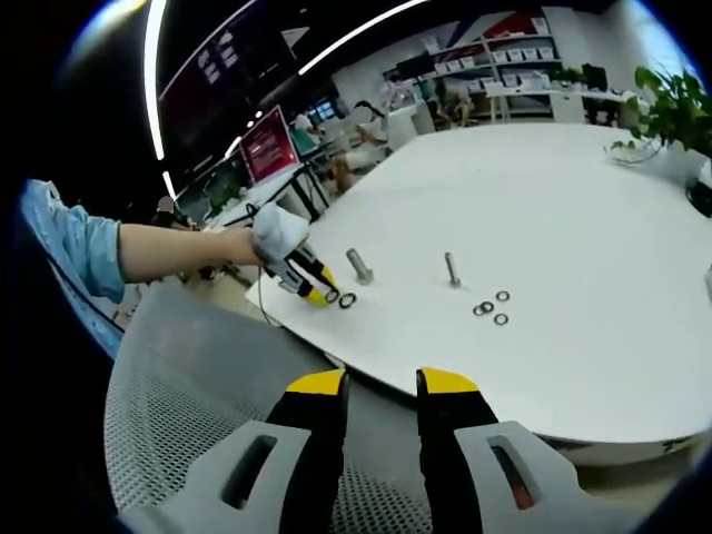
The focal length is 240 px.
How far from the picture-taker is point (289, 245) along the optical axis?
0.32m

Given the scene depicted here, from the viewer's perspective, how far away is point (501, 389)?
0.648 ft

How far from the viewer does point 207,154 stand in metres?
3.68

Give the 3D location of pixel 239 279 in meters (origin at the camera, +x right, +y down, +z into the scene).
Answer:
(-1.766, 0.168, 2.825)

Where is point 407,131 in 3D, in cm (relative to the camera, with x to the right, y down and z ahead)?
(51.9, -191.3, 290.7)

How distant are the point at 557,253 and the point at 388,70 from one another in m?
4.90

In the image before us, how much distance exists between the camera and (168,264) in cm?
27.0

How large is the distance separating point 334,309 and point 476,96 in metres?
5.22

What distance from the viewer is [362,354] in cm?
31.2

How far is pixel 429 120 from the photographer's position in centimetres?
350.0

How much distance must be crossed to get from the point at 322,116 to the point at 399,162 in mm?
4302

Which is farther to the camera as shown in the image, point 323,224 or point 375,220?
point 323,224

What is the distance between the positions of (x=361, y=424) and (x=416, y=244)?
0.33 metres

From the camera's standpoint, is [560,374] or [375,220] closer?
[560,374]

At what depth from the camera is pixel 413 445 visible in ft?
0.62

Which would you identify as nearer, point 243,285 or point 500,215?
point 500,215

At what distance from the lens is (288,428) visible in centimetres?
6.0

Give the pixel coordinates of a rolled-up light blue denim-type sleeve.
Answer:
(68,248)
